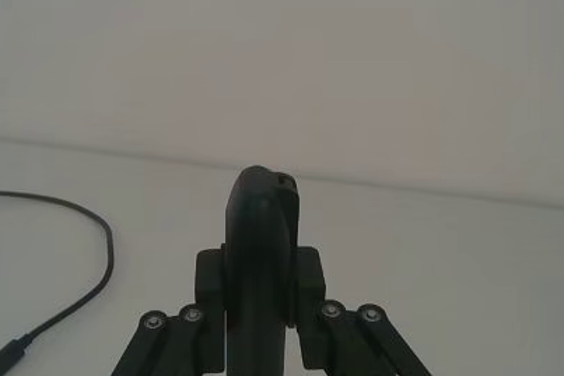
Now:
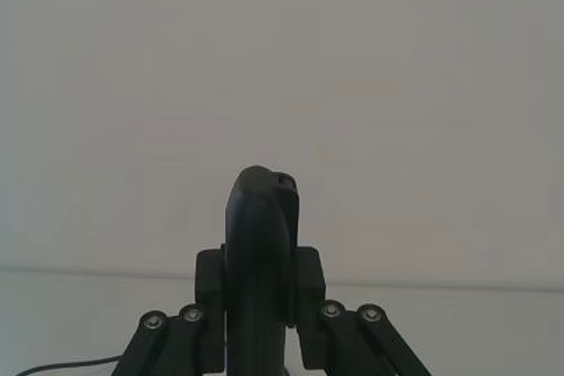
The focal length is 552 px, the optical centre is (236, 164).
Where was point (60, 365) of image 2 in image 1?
out of view
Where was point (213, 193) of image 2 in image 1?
[52, 41]
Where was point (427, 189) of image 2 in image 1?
[271, 71]
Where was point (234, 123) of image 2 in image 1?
out of view
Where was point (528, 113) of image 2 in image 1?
[373, 13]
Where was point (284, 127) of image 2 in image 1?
out of view
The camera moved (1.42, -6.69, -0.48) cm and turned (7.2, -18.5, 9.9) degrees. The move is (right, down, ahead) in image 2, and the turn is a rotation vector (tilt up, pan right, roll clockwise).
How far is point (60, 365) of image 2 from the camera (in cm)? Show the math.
Match in image 1: out of view, so can't triangulate
Depth by eye ≈ 52.7 cm
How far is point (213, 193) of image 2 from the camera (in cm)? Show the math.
Match in image 1: (52, 41)
Lens distortion: small
With the camera's turn undone = (52, 41) rotated by (-7.2, 18.5, -9.9) degrees = (226, 133)
Disparity in y = 133 − 193 = -60 px
Pixels from centre = 133 − 164 = -31 px
Depth = (focal length × move down − pixels from centre × move ahead) / disparity = (552 × (-6.69) − (-31) × (-0.48)) / (-60) = (-3692.88 − 14.88) / (-60) = -3707.76 / (-60) = 61.8 cm
